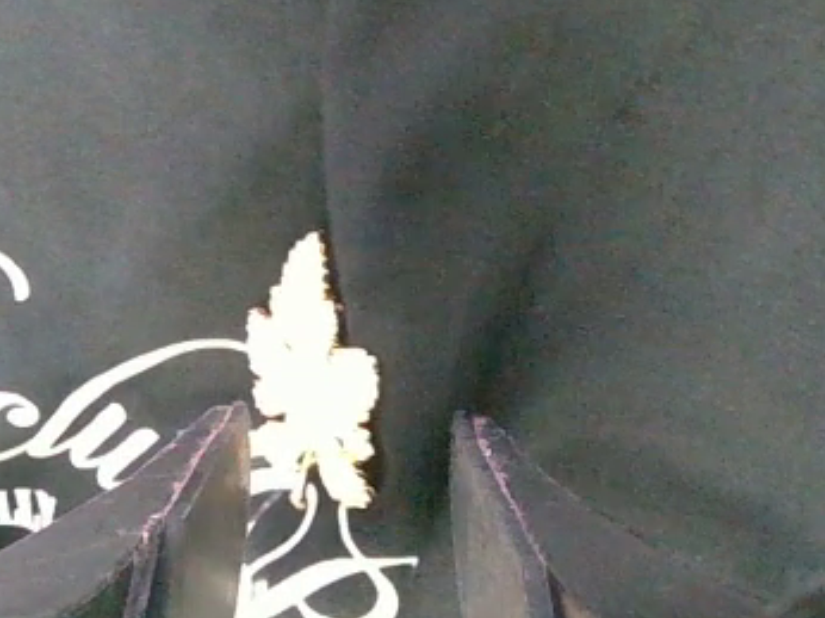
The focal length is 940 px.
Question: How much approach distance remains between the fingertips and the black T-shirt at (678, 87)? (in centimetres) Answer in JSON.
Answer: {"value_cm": 2.9}

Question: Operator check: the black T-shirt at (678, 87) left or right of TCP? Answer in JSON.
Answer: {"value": "right"}

